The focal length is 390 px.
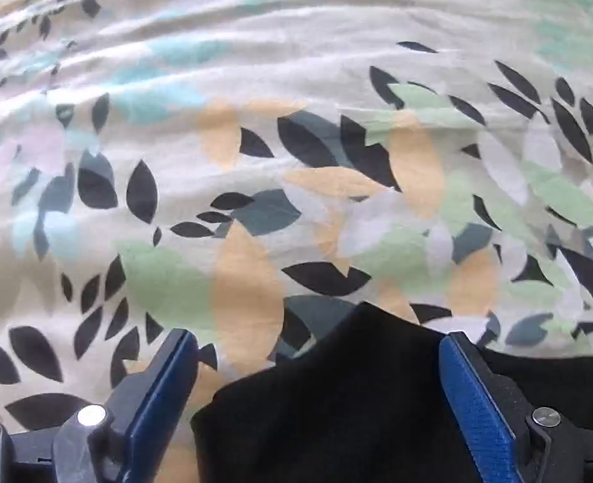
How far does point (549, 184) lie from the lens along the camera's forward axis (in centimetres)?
16.9

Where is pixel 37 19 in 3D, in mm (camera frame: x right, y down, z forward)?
(-230, -191, 248)

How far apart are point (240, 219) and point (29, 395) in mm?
119

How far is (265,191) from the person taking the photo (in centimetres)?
16.7

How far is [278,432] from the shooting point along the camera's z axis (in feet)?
0.37

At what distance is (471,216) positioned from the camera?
161 mm

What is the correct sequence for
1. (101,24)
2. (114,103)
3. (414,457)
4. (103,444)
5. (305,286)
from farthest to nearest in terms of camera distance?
1. (101,24)
2. (114,103)
3. (305,286)
4. (414,457)
5. (103,444)

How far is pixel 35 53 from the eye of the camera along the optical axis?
228mm

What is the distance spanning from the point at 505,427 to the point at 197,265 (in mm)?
122

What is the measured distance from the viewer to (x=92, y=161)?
17.8 centimetres

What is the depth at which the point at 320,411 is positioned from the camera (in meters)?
0.12

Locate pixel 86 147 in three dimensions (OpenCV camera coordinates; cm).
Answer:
(-11.1, -4.9, 18.2)

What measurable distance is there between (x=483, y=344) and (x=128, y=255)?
146mm

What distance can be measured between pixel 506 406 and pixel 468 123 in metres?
0.15

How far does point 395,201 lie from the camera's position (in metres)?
0.17

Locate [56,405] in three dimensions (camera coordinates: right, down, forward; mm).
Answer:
(-95, 65, 124)

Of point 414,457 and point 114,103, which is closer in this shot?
point 414,457

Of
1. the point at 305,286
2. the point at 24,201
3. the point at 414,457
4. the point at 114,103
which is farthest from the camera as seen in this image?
the point at 114,103

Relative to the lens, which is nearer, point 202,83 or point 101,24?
point 202,83

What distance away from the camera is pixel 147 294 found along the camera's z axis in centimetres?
14.6

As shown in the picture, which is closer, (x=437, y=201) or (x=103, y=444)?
(x=103, y=444)

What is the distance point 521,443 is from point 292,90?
0.18 m
